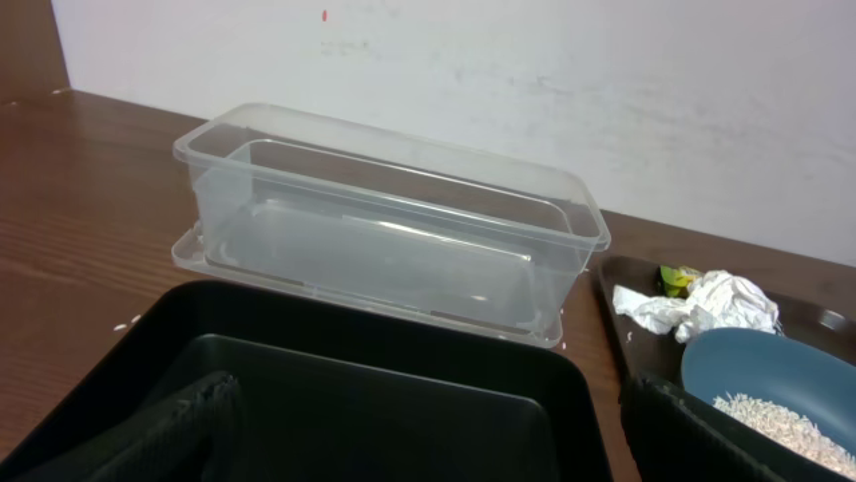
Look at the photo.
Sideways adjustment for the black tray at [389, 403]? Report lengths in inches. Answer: left 1.0 in
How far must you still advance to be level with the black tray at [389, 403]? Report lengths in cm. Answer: 13.3 cm
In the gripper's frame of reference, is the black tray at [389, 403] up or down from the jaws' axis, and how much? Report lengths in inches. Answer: down 5.6 in
